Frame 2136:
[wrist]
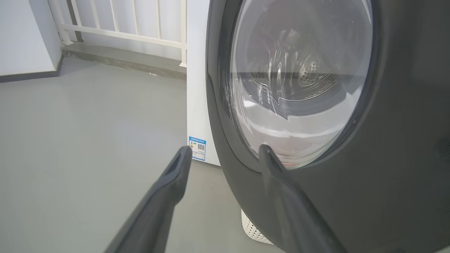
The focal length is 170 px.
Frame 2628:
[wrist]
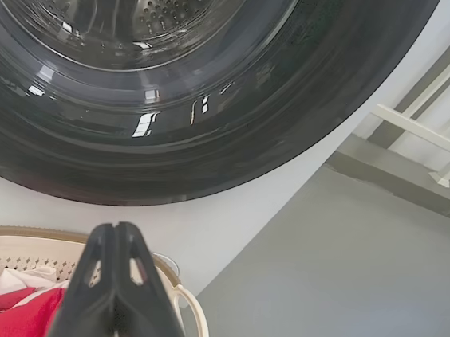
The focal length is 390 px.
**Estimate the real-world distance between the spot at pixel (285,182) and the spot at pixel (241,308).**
0.328 meters

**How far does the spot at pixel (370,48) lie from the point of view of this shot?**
0.356 meters

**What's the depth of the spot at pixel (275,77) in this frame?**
0.374 meters

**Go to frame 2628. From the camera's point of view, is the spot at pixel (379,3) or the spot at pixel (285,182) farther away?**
the spot at pixel (285,182)

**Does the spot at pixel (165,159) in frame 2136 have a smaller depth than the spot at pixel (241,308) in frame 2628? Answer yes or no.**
yes

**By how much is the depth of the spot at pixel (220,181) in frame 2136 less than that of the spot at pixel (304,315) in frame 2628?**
0.211 meters

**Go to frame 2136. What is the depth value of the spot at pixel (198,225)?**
0.454 meters

